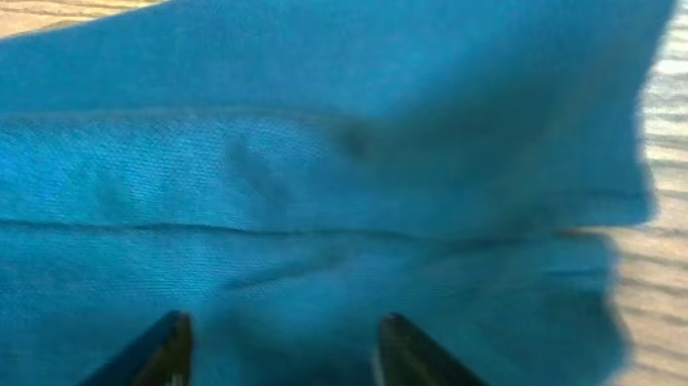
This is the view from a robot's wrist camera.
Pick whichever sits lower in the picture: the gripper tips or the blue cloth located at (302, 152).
In the picture, the gripper tips appear lower than the blue cloth located at (302, 152).
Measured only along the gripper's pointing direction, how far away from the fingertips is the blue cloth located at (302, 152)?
Looking down the gripper's axis, the fingertips are behind the blue cloth located at (302, 152) by 8.0 centimeters.
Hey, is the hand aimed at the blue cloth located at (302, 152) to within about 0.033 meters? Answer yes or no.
yes
